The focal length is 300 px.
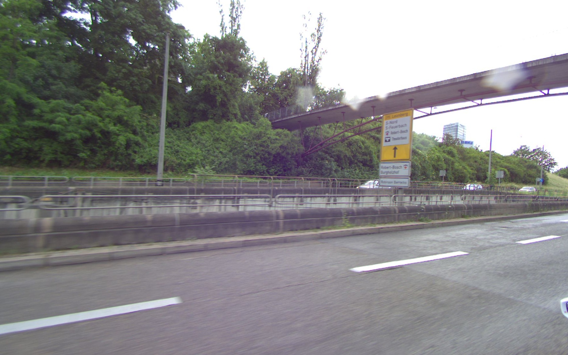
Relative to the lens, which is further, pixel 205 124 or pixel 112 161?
pixel 205 124

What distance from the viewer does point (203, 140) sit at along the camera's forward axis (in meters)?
28.5

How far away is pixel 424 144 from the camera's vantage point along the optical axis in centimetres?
5306

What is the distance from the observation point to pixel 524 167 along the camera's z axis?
77200 mm

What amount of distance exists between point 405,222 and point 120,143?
2089 cm

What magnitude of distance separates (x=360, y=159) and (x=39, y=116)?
32.1 meters

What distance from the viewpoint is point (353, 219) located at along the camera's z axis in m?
10.2

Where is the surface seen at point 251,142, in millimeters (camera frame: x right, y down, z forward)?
(-3154, -3238, 29264)

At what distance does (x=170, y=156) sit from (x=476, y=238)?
22.9 meters

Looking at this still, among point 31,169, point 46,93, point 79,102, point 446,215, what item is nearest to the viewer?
point 446,215

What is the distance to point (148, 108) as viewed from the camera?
28.7 metres

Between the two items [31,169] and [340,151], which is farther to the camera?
[340,151]

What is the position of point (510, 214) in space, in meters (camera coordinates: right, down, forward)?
(12.25, 1.91, 16.17)

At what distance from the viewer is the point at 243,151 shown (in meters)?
28.8

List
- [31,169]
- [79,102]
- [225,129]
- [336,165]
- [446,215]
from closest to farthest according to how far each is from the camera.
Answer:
[446,215] < [31,169] < [79,102] < [225,129] < [336,165]

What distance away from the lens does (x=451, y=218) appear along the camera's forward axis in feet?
42.0

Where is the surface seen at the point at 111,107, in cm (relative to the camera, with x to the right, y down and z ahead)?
(-1365, -535, 2391)

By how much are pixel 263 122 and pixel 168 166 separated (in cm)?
1026

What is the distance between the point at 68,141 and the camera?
70.9 feet

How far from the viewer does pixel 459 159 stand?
199 ft

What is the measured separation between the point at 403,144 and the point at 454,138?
6391cm

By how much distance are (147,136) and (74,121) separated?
5.11 m

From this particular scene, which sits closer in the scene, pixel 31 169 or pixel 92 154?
pixel 31 169
